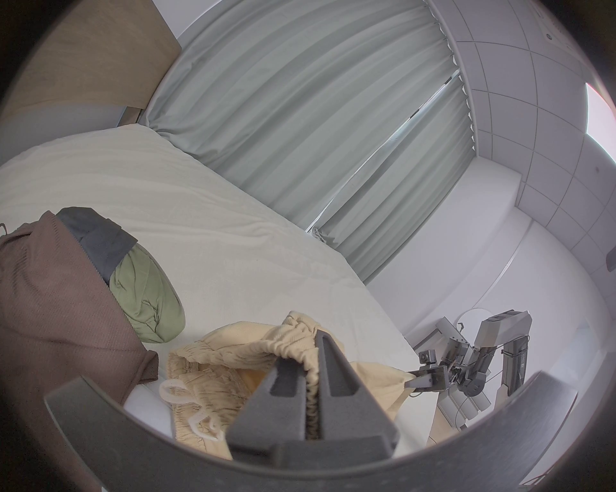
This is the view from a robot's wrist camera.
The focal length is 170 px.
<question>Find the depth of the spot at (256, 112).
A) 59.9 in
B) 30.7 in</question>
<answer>B) 30.7 in</answer>
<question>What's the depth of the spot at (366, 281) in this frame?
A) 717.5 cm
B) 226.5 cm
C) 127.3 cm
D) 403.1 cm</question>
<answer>B) 226.5 cm</answer>
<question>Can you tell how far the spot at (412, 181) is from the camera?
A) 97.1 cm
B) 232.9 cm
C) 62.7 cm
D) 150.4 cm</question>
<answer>D) 150.4 cm</answer>
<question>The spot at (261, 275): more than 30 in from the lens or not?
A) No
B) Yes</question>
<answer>A) No</answer>
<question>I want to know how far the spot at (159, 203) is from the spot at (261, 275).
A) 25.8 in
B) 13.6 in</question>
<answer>B) 13.6 in</answer>
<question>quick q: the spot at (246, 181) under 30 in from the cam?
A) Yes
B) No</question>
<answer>B) No</answer>
